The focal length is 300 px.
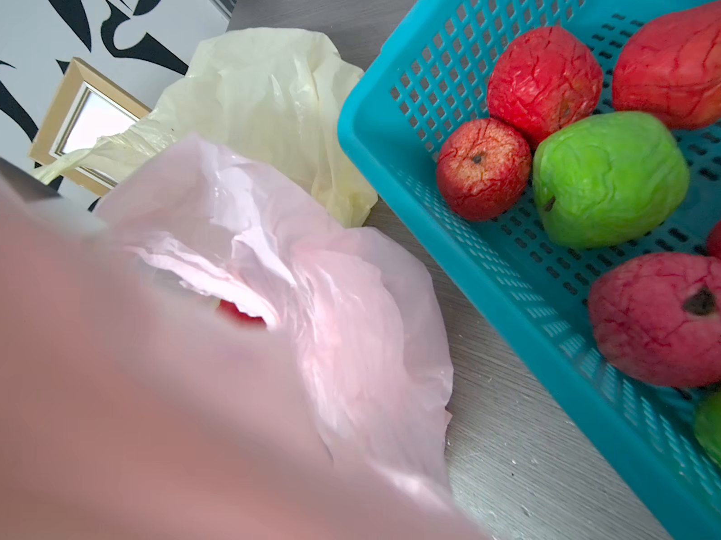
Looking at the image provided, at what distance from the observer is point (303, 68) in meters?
0.291

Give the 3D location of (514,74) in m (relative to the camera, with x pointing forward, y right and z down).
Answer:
(0.195, 0.101, -0.119)

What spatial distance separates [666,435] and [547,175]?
13.2 cm

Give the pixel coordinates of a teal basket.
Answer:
(418, 196)

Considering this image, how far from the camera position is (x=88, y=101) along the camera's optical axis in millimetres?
409

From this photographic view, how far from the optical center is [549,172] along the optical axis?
17.1 centimetres

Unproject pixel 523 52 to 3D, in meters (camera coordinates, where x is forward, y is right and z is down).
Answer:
(0.193, 0.105, -0.131)

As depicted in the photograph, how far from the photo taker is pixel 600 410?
10.8 cm

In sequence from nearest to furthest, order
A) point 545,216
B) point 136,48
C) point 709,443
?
point 709,443 → point 545,216 → point 136,48

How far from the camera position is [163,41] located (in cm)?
57.0

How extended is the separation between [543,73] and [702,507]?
0.206 meters

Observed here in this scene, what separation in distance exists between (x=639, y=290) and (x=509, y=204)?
93 millimetres

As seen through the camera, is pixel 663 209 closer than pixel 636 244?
Yes

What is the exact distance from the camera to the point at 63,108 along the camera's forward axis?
0.400 meters

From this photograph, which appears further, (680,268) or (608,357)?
(608,357)

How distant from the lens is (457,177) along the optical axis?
8.20 inches

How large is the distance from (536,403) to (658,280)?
10.7cm

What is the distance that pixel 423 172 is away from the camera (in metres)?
0.257

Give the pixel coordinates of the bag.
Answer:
(348, 304)
